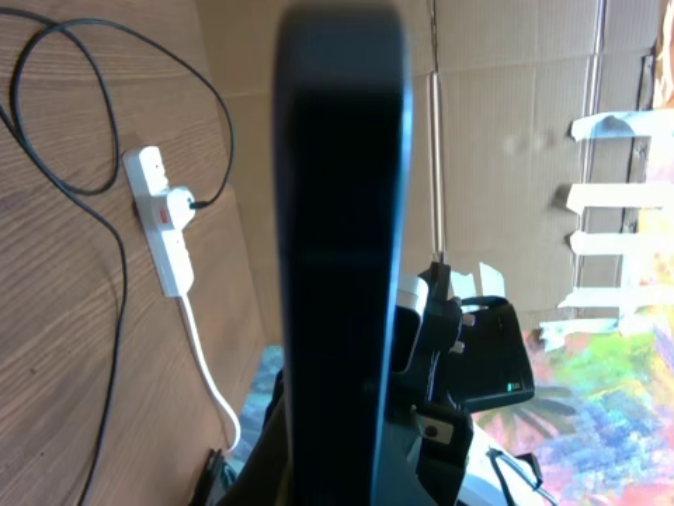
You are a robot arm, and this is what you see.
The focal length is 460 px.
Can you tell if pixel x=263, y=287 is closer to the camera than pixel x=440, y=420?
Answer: No.
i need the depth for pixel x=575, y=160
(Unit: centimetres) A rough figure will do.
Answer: 94 centimeters.
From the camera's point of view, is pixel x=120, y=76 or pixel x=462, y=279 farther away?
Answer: Pixel x=462, y=279.
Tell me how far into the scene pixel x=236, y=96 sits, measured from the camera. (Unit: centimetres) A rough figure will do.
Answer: 94 centimeters.
